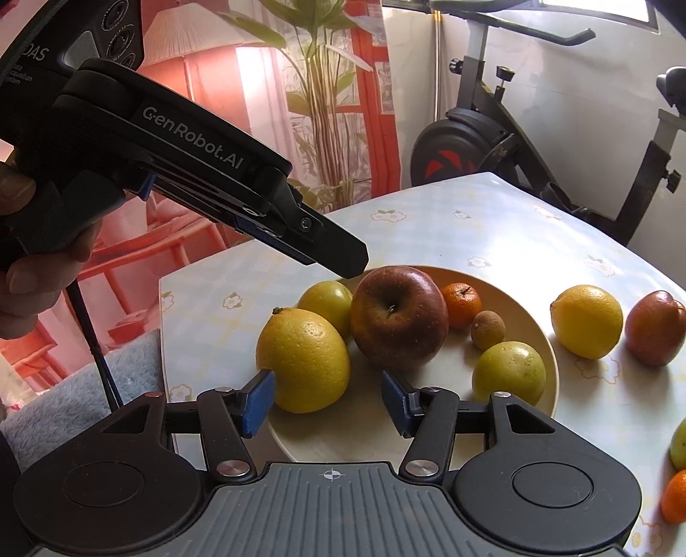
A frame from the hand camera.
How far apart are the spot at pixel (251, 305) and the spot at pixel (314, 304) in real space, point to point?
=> 11.0 cm
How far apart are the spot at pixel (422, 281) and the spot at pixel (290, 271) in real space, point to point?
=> 18.1 cm
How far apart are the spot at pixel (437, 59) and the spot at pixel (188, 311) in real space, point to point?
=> 142.1 cm
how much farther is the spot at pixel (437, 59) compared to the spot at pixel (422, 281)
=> 85.8 cm
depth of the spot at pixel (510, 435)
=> 6.3 cm
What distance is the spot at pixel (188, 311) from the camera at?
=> 31.8 cm
